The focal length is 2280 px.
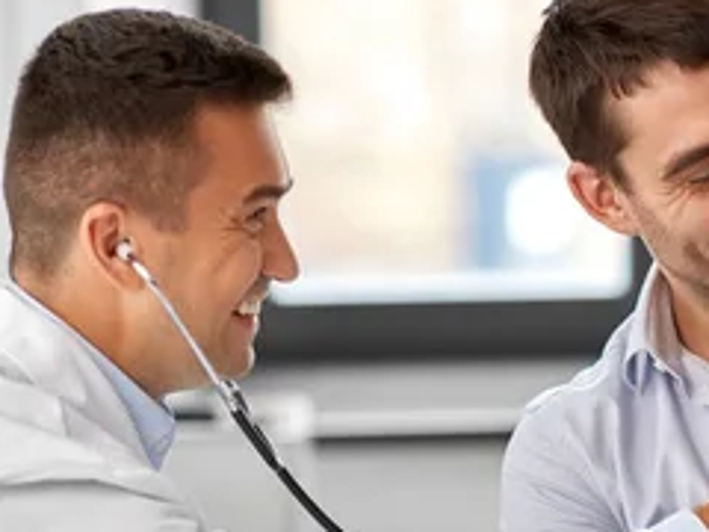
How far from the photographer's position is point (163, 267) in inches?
63.4

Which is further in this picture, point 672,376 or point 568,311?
point 568,311

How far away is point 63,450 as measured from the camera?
1.45 m

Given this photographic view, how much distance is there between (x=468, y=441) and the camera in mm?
3060

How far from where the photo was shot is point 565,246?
341 centimetres

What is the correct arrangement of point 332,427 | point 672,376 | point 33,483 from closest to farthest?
point 33,483 → point 672,376 → point 332,427

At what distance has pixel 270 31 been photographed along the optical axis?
3392 millimetres

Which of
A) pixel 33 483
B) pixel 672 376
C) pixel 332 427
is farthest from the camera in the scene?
pixel 332 427

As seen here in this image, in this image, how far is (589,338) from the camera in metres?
3.32

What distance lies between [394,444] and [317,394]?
22 centimetres

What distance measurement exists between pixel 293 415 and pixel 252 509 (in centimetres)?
15

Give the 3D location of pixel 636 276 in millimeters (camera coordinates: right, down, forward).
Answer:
(412, 14, 3311)

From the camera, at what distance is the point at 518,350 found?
3332 millimetres

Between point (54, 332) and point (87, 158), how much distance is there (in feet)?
0.44

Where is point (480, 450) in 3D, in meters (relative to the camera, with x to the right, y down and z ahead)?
(0.17, 0.25, 3.06)

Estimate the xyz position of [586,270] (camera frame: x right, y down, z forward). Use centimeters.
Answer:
(35, 1, 341)

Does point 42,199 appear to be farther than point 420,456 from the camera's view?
No

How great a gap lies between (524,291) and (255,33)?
0.54m

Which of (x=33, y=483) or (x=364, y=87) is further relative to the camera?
(x=364, y=87)

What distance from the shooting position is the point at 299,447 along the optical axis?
299 cm

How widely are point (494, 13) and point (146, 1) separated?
52 centimetres

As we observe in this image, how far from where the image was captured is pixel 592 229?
134 inches

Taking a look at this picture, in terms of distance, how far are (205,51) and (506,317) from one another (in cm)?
172
